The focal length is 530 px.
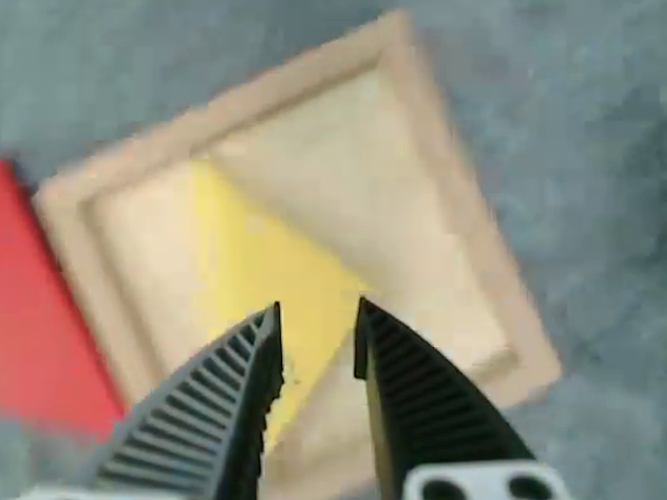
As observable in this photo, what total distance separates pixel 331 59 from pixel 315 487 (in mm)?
131

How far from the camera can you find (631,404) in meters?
0.168

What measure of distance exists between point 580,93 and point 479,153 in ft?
0.124

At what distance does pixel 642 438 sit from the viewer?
167mm

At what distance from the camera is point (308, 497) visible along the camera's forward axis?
0.162 m

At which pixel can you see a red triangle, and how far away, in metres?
(12, 312), 0.161 metres

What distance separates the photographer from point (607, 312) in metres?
0.169

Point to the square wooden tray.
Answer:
[434,124]

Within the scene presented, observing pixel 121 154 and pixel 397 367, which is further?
pixel 121 154

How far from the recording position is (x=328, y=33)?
0.172m

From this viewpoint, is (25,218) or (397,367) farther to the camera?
(25,218)

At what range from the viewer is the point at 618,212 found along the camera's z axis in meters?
0.170

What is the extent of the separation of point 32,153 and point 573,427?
0.193m

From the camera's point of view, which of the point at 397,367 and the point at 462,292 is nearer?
the point at 397,367

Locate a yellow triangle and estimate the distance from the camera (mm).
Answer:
(258, 265), 163 mm

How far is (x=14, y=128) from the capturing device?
0.565 ft

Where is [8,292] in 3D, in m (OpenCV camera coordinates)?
(-0.098, 0.013, 0.161)

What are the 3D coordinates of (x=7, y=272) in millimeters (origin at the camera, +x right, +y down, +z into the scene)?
(-98, 7, 161)

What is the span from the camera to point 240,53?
172 millimetres

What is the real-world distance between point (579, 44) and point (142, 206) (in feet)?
0.488
